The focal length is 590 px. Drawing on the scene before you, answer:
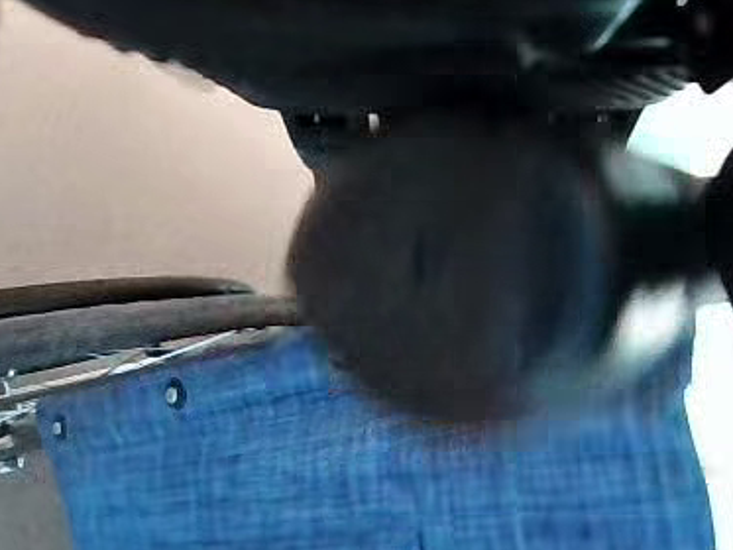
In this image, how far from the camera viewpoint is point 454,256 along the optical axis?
0.071 m

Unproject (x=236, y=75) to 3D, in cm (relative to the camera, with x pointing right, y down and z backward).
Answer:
(-1.4, -2.3, -7.4)

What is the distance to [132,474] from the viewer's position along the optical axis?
0.342 metres

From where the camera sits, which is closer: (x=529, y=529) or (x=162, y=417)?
(x=529, y=529)

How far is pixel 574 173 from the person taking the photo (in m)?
0.067

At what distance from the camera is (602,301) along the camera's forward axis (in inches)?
2.62

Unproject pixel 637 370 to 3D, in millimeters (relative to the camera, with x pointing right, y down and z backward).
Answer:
(40, 14, -81)

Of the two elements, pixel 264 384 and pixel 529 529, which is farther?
pixel 264 384

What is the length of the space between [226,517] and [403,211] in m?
0.270

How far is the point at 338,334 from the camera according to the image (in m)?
0.078

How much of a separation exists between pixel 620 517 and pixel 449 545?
0.068m

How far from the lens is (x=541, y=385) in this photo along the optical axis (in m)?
0.068

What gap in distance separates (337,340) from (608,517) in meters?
0.148

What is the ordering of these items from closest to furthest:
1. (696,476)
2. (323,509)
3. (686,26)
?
(686,26) → (696,476) → (323,509)

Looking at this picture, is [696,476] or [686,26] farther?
[696,476]

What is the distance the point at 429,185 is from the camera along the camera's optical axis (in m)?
0.073

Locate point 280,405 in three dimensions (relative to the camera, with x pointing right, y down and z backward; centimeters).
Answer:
(-3.9, 6.0, -28.3)

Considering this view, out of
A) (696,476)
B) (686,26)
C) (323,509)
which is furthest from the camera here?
(323,509)

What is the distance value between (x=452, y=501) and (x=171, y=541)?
0.594 feet

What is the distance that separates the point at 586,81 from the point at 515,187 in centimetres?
1.6

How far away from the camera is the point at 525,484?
200 millimetres

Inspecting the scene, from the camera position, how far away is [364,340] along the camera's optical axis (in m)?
0.076
